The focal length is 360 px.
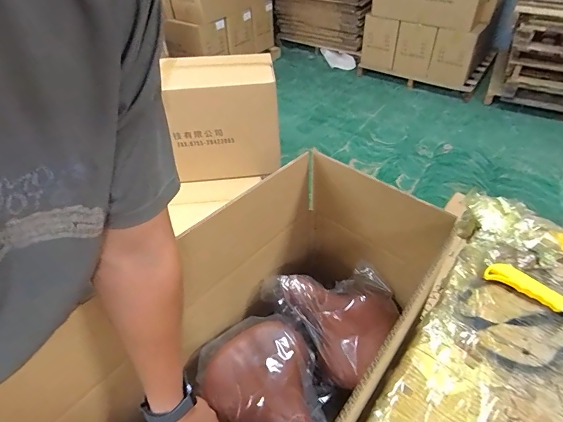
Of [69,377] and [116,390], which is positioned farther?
[116,390]

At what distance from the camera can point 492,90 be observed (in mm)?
2397

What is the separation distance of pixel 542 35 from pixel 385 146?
3.629ft

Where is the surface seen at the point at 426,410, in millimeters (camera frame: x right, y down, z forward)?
(191, 263, 452)

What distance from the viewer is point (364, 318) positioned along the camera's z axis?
65.7 centimetres

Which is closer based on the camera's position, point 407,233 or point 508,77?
point 407,233

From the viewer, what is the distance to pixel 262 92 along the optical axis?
1257 mm

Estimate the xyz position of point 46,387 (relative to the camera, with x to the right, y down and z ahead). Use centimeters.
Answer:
(-28.5, 21.7, 46.1)

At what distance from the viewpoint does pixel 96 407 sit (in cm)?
51.9

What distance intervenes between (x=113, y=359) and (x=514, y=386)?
0.556 metres

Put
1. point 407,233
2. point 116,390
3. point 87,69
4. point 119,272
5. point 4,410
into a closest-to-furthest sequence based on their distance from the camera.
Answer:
1. point 87,69
2. point 119,272
3. point 4,410
4. point 116,390
5. point 407,233

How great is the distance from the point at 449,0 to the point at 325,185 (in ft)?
7.545

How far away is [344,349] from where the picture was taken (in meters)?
0.640

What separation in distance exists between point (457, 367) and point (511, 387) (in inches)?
2.83

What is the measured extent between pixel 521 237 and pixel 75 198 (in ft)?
2.226

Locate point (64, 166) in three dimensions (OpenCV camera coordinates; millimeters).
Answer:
(-156, -32, 272)

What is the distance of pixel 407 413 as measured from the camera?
45.1 centimetres

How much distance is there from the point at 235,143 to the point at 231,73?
24.1 centimetres

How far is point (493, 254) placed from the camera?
0.614 meters

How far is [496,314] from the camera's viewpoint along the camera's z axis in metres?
0.540

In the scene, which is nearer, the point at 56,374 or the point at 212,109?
the point at 56,374

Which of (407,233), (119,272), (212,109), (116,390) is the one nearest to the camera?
(119,272)

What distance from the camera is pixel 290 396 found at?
23.40 inches
